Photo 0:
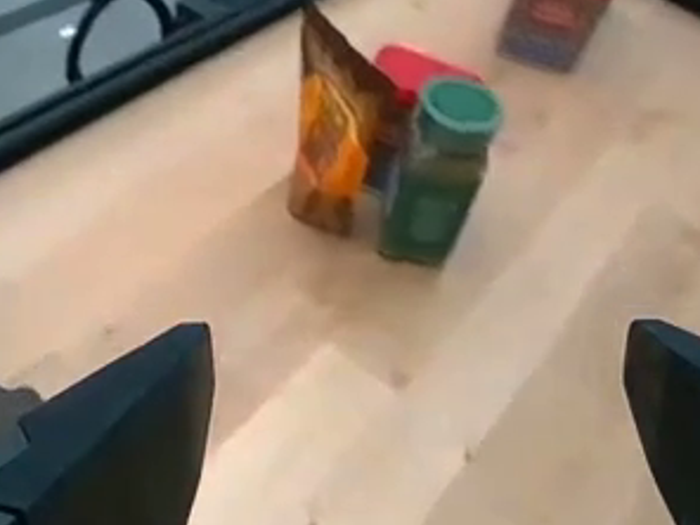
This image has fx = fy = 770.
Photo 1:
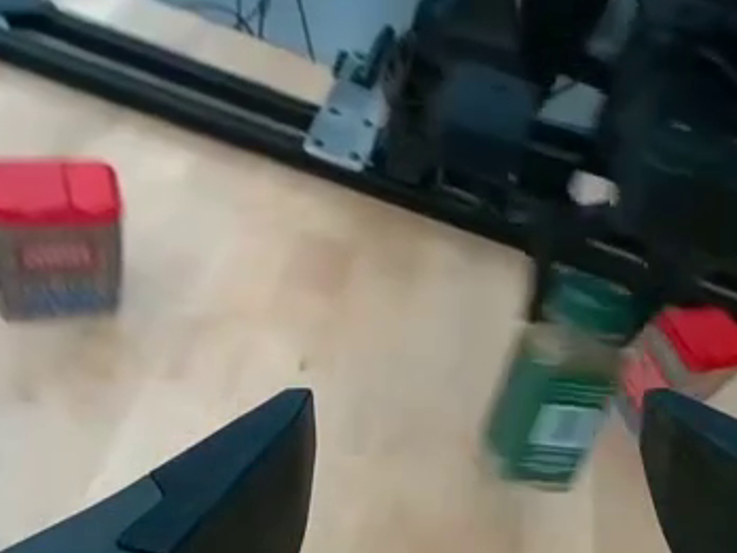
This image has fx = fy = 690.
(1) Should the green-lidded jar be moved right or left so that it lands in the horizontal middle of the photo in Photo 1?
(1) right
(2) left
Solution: 2
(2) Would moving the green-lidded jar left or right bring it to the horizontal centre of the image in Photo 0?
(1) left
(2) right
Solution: 1
